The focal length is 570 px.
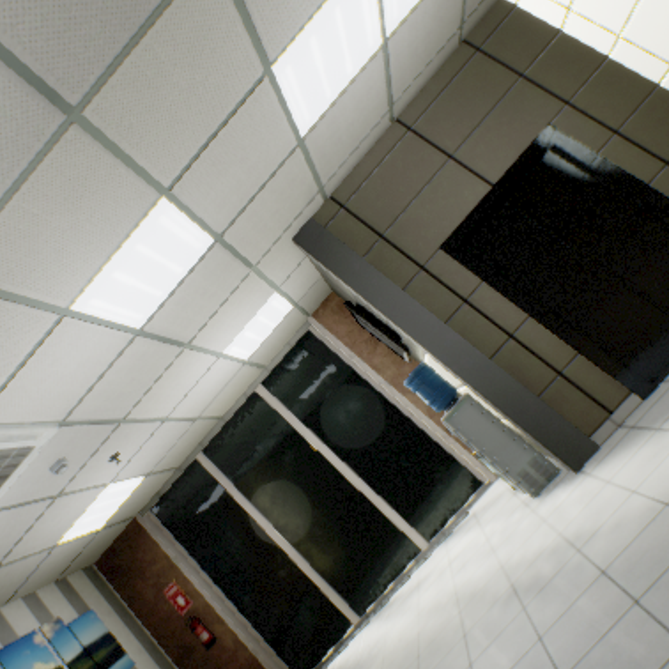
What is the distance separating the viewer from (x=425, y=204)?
220 inches

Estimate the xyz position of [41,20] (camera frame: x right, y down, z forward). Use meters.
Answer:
(-1.15, -1.23, 2.04)

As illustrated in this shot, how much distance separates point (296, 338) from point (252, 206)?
3991mm

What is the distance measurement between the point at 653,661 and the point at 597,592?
0.81 meters

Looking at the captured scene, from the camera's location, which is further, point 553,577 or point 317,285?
point 317,285

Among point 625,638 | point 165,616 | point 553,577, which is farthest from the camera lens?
point 165,616

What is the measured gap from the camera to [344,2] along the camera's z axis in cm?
364

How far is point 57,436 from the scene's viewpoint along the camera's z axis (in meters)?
4.53

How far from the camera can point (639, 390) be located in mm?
5111

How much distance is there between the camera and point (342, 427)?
8285 millimetres

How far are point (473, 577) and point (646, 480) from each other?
2.00 metres

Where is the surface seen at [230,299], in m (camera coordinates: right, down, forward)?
(-1.06, -0.35, 5.52)

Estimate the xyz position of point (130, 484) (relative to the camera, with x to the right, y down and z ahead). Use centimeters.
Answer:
(-265, 191, 702)

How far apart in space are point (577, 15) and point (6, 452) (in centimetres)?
606

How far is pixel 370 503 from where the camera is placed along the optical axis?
810cm

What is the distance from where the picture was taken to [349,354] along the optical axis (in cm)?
820

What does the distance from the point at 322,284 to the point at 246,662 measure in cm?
534

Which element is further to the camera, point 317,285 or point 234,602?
point 234,602

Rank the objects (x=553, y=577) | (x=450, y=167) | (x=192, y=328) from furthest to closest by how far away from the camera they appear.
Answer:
(x=450, y=167) → (x=192, y=328) → (x=553, y=577)

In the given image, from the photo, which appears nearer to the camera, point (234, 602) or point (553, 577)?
point (553, 577)

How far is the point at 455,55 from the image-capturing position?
5730 mm

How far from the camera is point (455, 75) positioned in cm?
570

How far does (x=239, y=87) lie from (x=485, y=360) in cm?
322
